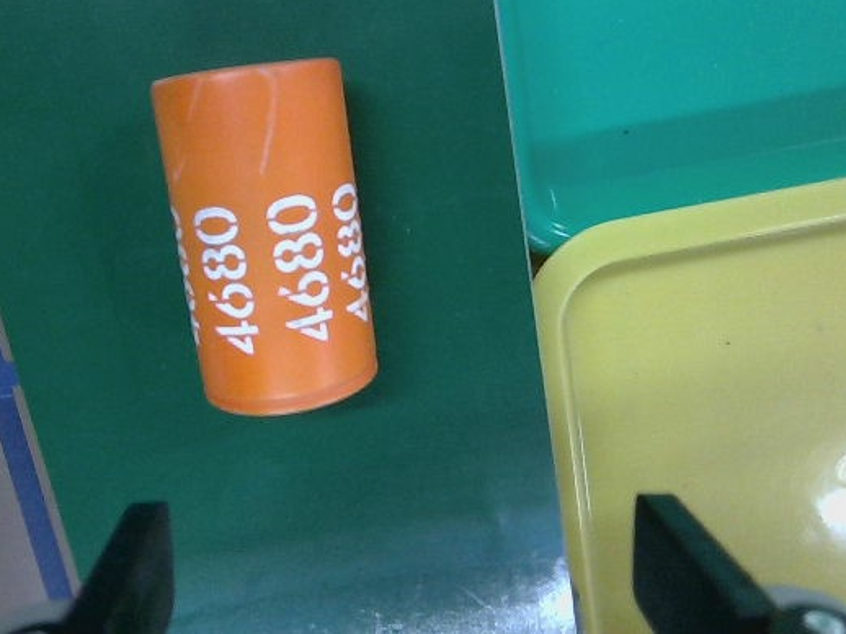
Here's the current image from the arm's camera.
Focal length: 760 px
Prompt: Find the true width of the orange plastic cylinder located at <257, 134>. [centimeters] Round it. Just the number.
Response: 4

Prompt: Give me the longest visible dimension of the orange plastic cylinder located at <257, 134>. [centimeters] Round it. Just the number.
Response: 8

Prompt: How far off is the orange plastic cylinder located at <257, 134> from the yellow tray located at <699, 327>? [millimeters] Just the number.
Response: 213

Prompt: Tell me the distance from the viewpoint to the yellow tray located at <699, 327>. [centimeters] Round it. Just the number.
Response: 30

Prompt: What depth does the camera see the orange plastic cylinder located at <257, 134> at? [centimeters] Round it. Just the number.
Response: 16

